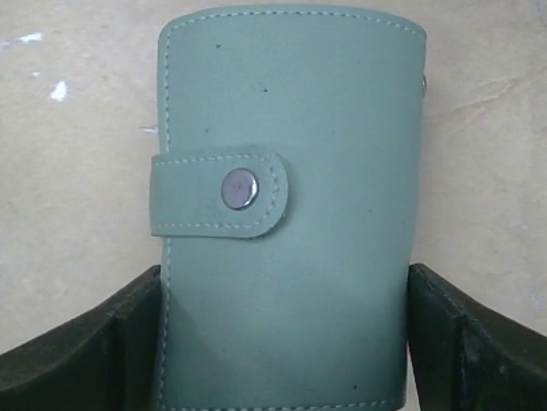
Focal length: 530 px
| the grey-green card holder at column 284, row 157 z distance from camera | 12.5 centimeters. |
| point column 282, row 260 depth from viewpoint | 12.0 centimeters. |
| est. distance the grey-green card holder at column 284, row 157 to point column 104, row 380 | 6.2 centimeters. |
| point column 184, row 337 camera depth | 12.3 centimeters. |
